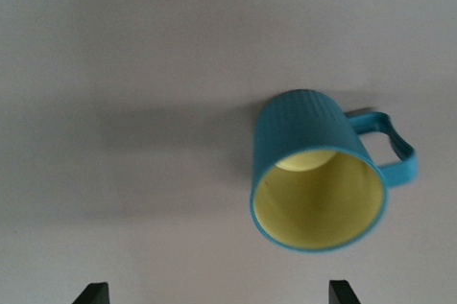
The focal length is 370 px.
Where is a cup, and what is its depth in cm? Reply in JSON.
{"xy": [320, 192], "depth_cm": 28.6}
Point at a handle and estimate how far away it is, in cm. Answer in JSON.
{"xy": [400, 173], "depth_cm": 22.5}
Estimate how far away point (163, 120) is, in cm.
30.0
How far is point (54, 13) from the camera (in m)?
0.260
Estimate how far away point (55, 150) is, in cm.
31.6
